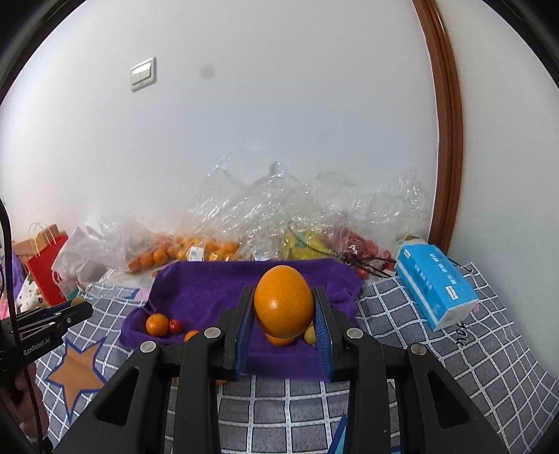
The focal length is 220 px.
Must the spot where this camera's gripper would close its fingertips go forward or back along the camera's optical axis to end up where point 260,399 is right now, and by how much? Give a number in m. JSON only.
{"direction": "forward", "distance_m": 0.074}

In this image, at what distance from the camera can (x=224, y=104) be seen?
41.6cm

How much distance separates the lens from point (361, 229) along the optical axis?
17.83 inches

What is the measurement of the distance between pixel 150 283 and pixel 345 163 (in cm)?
53.3

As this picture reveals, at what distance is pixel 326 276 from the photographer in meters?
0.376

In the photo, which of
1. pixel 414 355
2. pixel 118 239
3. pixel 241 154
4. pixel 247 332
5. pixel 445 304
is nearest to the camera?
pixel 414 355

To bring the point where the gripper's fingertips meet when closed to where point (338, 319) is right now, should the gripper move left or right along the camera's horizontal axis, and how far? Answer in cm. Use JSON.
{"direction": "right", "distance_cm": 2.3}

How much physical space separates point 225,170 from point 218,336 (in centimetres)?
37.7

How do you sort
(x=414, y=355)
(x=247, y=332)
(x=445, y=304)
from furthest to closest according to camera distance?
(x=445, y=304), (x=247, y=332), (x=414, y=355)

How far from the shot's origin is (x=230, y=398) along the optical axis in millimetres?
204

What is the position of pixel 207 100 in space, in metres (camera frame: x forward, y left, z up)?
(0.409, 0.178, 0.324)

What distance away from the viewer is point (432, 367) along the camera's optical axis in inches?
2.05

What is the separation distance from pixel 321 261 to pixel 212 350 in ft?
1.107

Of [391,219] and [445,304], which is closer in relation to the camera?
[445,304]

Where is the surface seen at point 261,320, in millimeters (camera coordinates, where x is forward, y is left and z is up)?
(100, 11, -41)

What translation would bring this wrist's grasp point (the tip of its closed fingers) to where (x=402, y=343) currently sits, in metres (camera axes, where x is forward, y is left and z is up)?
(0.112, -0.164, -0.110)

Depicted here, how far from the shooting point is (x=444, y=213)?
1.584ft

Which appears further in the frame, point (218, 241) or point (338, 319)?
point (218, 241)

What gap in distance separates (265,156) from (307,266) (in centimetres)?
26.7

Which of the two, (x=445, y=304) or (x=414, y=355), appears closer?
(x=414, y=355)

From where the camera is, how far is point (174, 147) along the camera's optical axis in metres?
0.455

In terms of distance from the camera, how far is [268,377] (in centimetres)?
23.1

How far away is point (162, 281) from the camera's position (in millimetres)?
363

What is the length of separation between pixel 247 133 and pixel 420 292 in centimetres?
47.2

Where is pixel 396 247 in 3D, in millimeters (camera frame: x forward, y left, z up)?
(447, -259, -22)

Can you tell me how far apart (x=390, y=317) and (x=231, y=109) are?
52.3 centimetres

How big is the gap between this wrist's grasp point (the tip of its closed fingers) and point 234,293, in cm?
27.3
